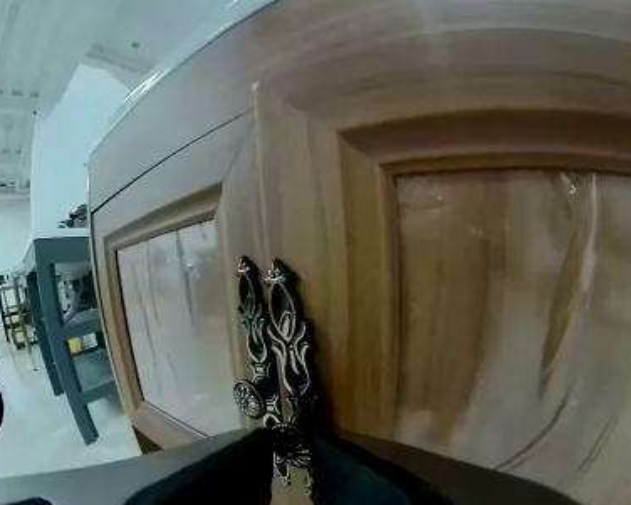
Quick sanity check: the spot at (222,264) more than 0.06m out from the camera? Yes.
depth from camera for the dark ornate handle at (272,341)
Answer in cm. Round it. 11cm.
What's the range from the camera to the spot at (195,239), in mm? 159mm.
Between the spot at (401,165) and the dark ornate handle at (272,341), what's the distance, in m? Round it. 0.10m.
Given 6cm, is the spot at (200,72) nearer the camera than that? No.
